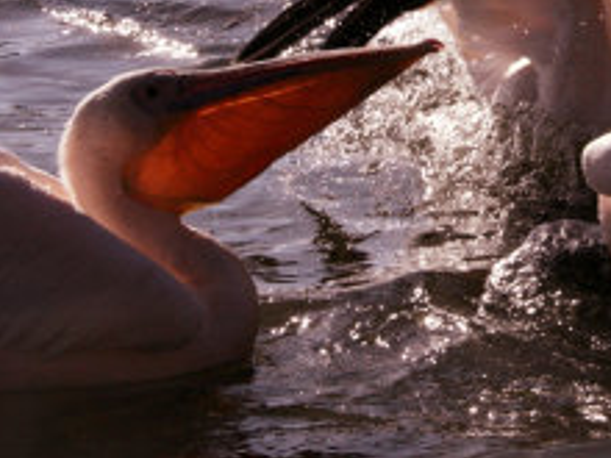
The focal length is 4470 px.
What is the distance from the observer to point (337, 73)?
8263 mm

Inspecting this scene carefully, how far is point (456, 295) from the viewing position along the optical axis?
364 inches

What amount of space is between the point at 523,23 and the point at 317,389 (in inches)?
142

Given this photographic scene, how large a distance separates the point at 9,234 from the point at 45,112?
11.2 ft

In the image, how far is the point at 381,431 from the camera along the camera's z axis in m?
7.84

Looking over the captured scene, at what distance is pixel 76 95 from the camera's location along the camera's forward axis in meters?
11.8

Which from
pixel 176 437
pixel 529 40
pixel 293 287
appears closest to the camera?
pixel 176 437

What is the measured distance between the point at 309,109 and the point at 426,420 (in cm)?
77

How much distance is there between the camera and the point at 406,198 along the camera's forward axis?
10802 millimetres

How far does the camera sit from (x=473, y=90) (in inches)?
483

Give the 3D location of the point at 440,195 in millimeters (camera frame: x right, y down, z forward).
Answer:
(326, -81, 10823)

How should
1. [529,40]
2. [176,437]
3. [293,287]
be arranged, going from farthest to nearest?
1. [529,40]
2. [293,287]
3. [176,437]

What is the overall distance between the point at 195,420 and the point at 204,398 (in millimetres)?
213

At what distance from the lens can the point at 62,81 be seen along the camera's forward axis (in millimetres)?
11971

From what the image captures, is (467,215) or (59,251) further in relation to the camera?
(467,215)

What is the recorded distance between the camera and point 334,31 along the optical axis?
10.5 metres

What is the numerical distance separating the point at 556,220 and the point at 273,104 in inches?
77.4

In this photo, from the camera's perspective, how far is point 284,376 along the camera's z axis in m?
8.53

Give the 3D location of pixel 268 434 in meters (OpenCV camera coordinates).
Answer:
(-0.07, 0.37, 7.95)

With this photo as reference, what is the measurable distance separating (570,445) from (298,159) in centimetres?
393

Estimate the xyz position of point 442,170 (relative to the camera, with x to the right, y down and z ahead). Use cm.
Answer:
(34, -15, 1120)

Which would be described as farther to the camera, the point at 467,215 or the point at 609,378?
the point at 467,215

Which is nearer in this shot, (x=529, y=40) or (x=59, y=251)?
(x=59, y=251)
